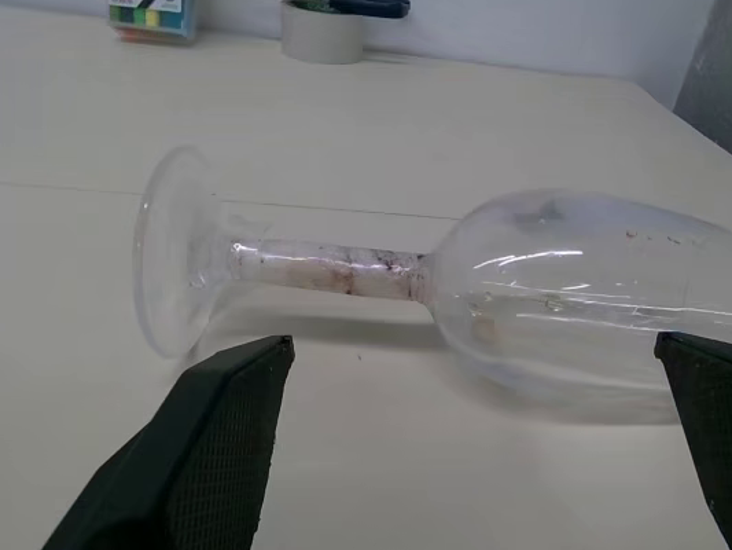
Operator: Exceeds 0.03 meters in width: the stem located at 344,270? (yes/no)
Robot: no
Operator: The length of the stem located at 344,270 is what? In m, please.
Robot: roughly 0.071 meters
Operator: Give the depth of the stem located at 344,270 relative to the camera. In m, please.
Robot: roughly 0.191 meters
